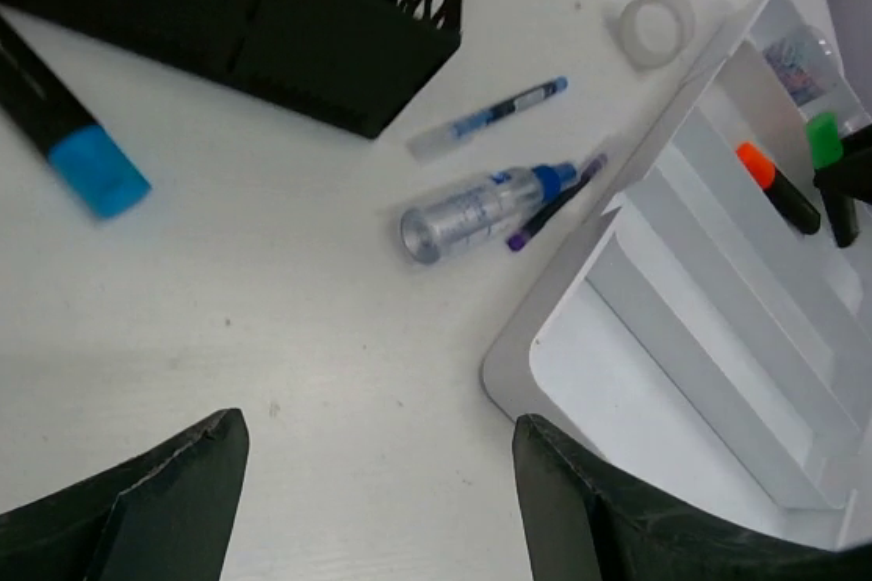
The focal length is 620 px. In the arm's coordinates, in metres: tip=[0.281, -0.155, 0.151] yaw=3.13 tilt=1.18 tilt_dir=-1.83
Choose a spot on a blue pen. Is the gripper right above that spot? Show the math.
Blue pen: at (428, 146)
Where the gripper would land: (222, 457)
Gap right in the image ≈ 0.104 m
Gap up in the image ≈ 0.181 m
Image right, in the arm's axes = (cos(yaw), sin(yaw)) = (cos(3.13), sin(3.13)) = (-1.000, 0.012)
Image up, in the arm's axes = (-sin(yaw), cos(yaw)) = (-0.012, -1.000)
Move = gap right × image right + gap up × image up = 0.104 × (-1.000, 0.012) + 0.181 × (-0.012, -1.000) = (-0.106, -0.180) m
New position = tip + move = (0.281, -0.155) + (-0.106, -0.180) = (0.175, -0.335) m
Length of the move = √((-0.106)² + (-0.180)²) = 0.209 m
Lined up (within 0.02 m)? 0.209 ≥ 0.02, so no
